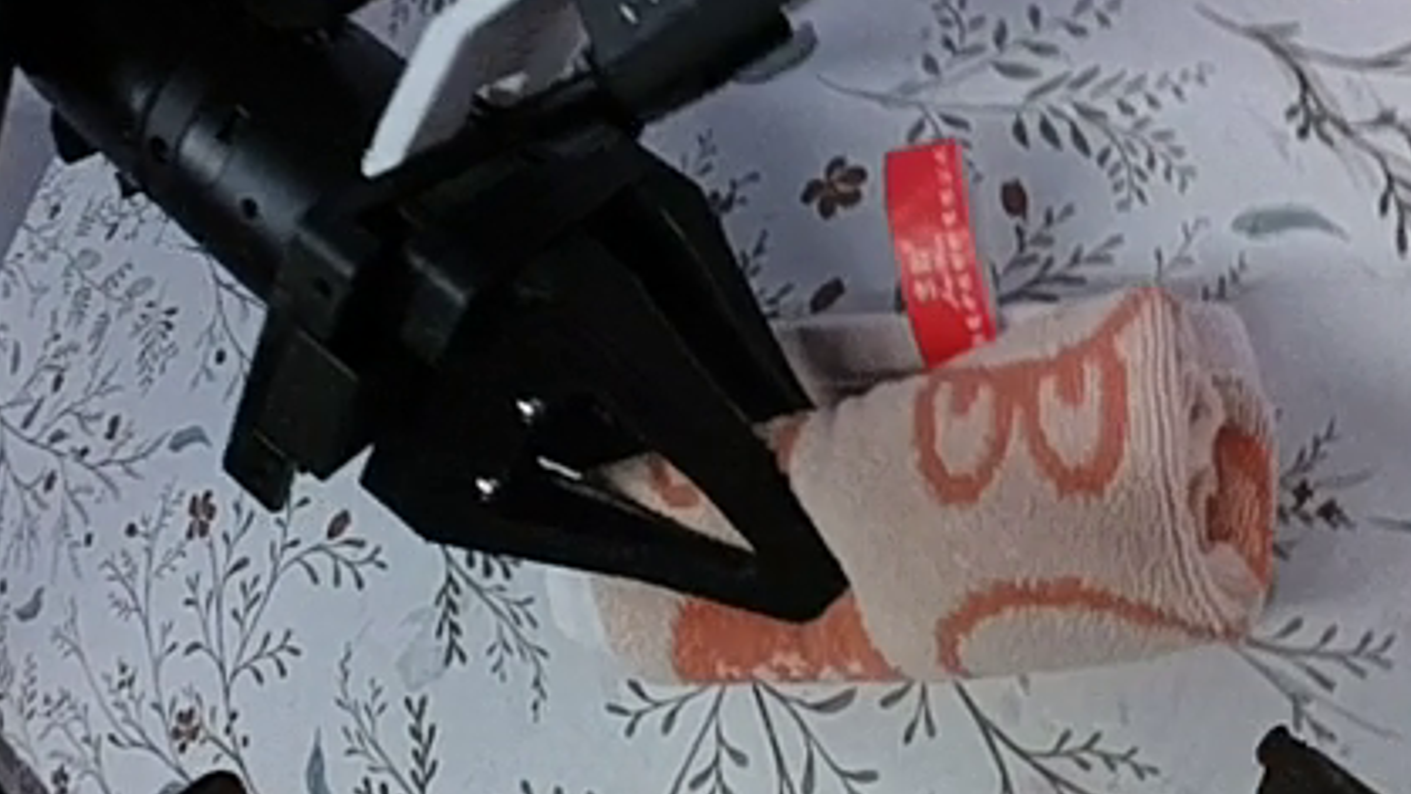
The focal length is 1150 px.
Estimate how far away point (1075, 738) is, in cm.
19.4
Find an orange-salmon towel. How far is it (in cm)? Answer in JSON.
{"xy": [1034, 505], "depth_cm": 16.4}
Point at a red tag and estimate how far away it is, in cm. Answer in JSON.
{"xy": [923, 177], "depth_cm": 21.2}
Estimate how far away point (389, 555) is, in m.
0.31
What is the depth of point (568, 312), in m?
0.18
